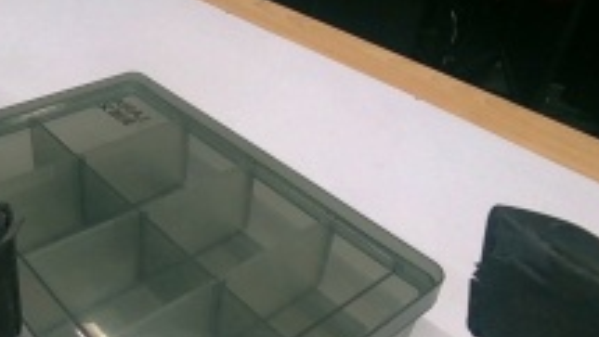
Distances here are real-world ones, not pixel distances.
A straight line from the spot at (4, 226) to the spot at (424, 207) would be 0.278 m long.
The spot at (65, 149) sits 0.266 m from the camera.
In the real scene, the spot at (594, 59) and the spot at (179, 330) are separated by 1.920 m, point to point.
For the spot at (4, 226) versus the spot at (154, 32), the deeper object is the spot at (154, 32).
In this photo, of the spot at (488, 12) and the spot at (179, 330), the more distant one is the spot at (488, 12).
